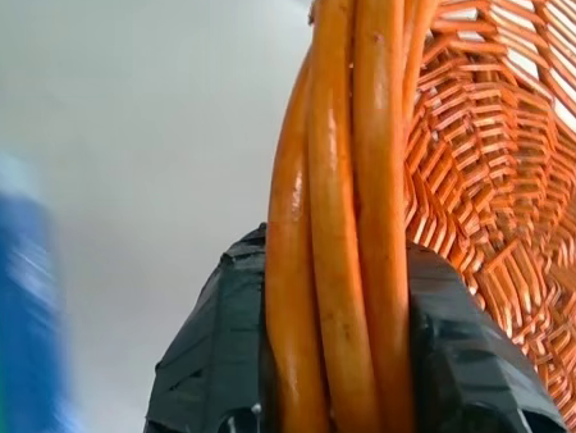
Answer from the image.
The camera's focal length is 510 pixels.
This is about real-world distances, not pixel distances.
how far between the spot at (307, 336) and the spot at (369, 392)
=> 1.0 cm.
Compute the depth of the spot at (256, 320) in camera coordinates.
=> 6.2 cm.
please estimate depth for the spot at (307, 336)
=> 6.3 cm.
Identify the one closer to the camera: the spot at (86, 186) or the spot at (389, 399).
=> The spot at (389, 399).
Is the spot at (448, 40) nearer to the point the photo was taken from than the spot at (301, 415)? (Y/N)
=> N.
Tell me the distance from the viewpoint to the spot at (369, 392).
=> 6.2 cm.
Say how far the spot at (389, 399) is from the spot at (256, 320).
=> 1.9 cm.
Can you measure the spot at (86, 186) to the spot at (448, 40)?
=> 16.4 cm.
